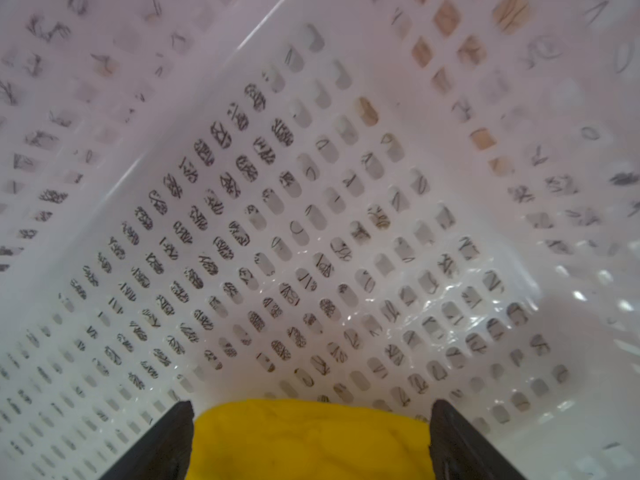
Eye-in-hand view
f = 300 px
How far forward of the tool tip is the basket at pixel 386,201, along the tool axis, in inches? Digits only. 2.0
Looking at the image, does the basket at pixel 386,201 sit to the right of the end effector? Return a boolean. True
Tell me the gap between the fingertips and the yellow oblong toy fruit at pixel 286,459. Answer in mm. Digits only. 19
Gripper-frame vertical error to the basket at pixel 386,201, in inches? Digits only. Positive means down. -2.0
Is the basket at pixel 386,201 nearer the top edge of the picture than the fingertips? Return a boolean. True
